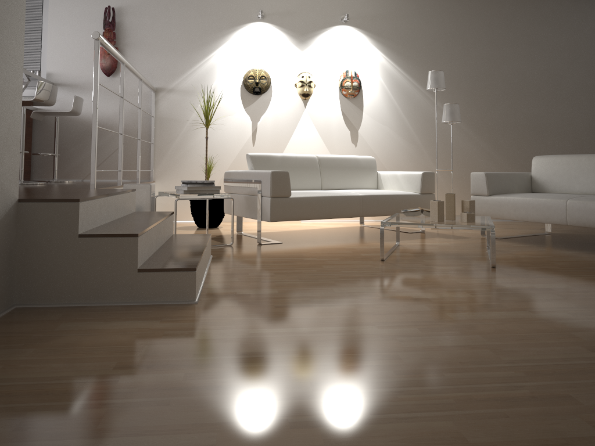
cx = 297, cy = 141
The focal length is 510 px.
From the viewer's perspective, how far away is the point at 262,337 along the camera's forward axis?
177 centimetres

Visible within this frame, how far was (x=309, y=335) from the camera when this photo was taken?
5.87ft

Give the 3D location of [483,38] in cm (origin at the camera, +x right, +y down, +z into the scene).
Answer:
(225, -126, 616)

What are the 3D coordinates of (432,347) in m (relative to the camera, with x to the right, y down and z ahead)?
(0.44, 0.68, 1.68)

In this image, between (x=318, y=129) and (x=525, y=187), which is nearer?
(x=525, y=187)

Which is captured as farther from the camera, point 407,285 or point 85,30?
point 85,30

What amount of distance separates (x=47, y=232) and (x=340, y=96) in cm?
417

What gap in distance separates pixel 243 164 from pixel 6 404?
178 inches

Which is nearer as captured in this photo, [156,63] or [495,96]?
[156,63]

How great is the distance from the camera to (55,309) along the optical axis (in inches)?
82.6

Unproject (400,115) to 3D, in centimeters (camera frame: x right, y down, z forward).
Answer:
(121, -30, 599)

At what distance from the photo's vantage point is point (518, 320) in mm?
1988

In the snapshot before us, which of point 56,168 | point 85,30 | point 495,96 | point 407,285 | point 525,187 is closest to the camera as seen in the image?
point 407,285

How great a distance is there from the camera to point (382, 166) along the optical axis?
5.93 meters

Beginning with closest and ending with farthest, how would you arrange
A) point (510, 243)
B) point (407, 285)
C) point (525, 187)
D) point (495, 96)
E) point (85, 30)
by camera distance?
point (407, 285) < point (510, 243) < point (525, 187) < point (85, 30) < point (495, 96)

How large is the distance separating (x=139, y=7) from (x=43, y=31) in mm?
1117

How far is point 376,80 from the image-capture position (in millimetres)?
5987

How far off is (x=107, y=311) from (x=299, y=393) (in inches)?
42.7

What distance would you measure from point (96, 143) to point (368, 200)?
2232 millimetres

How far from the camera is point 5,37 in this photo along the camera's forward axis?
202 centimetres

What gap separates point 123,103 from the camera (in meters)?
4.15

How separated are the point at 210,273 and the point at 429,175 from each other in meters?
2.61

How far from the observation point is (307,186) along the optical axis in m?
4.77
